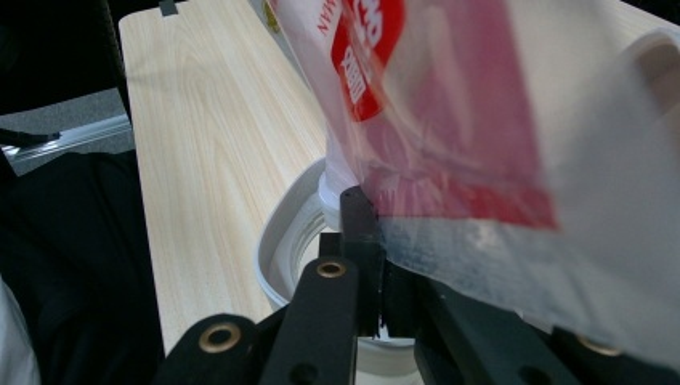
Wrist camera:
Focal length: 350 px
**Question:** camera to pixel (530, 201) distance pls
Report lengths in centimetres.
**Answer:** The depth is 6.0 centimetres.

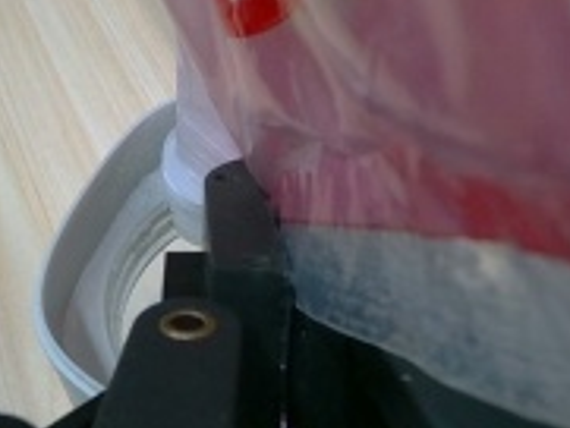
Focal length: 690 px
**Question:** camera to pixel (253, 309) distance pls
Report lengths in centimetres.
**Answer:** The depth is 8.3 centimetres.

